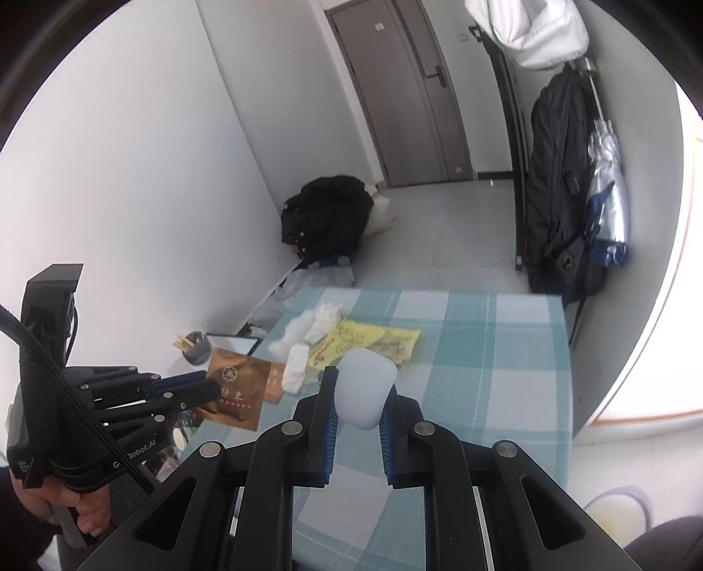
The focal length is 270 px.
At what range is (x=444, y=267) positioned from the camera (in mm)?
1180

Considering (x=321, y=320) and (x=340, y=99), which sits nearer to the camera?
(x=321, y=320)

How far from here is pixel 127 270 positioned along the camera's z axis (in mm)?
677

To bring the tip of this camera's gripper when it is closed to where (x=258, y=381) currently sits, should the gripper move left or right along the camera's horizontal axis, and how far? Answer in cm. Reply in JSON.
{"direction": "left", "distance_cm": 8.0}

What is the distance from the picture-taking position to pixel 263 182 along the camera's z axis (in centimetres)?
120.8

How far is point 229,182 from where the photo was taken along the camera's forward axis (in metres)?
1.028

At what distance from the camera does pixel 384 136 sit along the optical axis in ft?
6.953

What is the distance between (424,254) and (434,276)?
0.688 ft

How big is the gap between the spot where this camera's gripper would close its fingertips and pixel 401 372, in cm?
19.0

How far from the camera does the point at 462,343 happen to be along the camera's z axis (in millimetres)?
308

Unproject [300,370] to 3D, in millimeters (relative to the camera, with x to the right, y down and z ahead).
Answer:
(-72, 80, 325)

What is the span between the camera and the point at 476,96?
1.544 meters

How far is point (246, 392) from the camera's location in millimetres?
190

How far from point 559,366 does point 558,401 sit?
0.142ft

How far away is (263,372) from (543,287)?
49.6 cm

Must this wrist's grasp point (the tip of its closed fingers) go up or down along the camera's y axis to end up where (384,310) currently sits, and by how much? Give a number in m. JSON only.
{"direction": "up", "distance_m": 0.029}

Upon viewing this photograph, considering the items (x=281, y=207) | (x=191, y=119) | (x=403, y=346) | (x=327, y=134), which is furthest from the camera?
(x=327, y=134)

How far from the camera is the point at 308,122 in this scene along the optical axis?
4.872 ft

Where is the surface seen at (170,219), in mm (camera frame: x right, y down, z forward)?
(-713, -325, 810)

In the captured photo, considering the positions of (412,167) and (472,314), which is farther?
(412,167)

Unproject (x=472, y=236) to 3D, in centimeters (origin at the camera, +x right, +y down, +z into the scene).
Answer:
(60.7, -36.9, 132.3)

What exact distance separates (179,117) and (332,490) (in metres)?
1.295

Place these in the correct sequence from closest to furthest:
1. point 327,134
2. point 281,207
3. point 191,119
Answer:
point 191,119 → point 281,207 → point 327,134

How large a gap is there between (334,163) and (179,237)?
1.313 meters

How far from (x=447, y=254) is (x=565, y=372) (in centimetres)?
110.2

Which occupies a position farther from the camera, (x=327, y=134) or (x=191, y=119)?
(x=327, y=134)

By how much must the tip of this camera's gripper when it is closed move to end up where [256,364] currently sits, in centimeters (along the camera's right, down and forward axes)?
(-8.2, 1.0, 7.1)
